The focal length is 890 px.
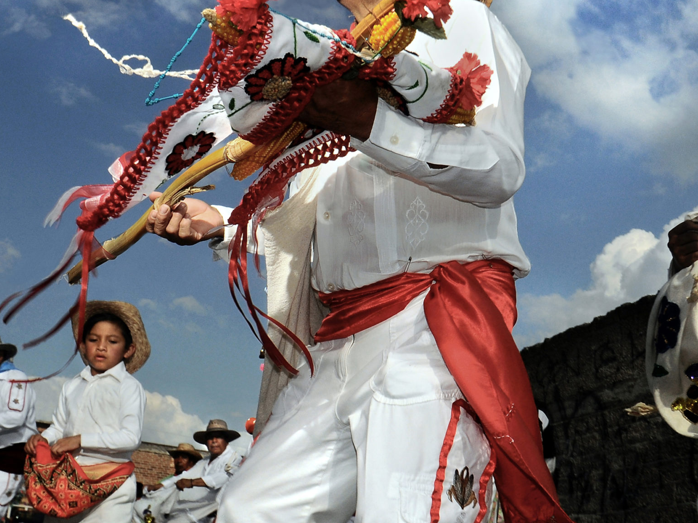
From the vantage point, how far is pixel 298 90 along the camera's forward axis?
1.66 meters

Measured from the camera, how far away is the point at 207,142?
2024mm

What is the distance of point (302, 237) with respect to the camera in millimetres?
2409

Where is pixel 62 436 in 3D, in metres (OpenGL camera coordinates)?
(-1.96, -1.20, -6.16)

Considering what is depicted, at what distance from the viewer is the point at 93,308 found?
6258mm

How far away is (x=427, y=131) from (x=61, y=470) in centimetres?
424

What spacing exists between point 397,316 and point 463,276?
0.18 m

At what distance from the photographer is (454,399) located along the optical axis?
1899 mm

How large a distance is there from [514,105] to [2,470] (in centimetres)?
671

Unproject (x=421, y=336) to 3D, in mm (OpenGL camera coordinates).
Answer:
(163, -167, -1981)

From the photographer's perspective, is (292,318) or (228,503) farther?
(292,318)

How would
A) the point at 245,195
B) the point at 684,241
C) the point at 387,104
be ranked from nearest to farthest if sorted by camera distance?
the point at 387,104 → the point at 245,195 → the point at 684,241

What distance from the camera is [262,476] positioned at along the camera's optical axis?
77.6 inches

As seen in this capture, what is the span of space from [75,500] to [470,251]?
3.95 meters

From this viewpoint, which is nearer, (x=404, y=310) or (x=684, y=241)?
(x=404, y=310)

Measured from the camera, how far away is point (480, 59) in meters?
2.11

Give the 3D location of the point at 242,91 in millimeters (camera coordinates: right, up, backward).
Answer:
(-202, 323, -1670)

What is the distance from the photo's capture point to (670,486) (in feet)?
17.8

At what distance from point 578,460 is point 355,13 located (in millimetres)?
5000

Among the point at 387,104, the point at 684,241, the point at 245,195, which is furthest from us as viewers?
the point at 684,241

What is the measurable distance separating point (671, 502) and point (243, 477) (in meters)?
4.12

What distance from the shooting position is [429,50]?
220 cm

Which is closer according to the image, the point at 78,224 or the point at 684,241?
the point at 78,224
